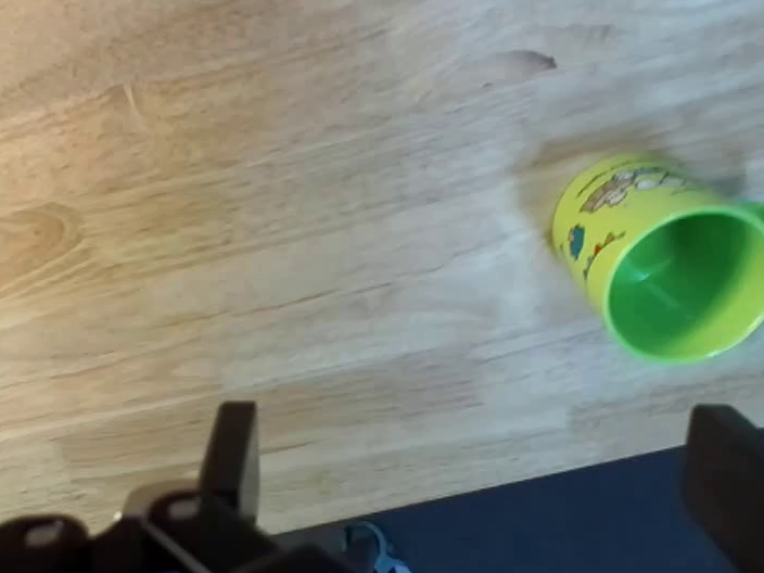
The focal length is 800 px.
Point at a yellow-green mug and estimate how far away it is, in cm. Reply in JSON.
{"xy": [682, 257], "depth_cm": 45.8}
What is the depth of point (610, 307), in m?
0.428
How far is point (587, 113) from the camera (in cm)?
43.6
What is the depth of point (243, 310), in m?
0.488
